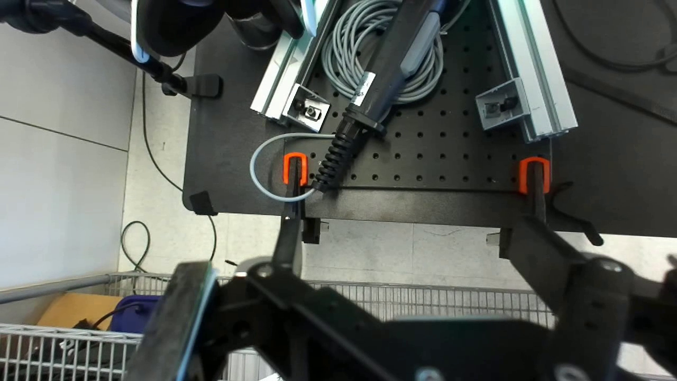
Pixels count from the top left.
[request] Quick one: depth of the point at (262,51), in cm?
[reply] 51.9 cm.
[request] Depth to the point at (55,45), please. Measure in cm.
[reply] 114.9 cm.
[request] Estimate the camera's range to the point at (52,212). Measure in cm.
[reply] 114.4 cm.
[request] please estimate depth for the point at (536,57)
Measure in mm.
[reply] 406 mm.
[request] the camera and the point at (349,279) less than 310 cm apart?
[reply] Yes.
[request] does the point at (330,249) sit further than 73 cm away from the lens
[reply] Yes.
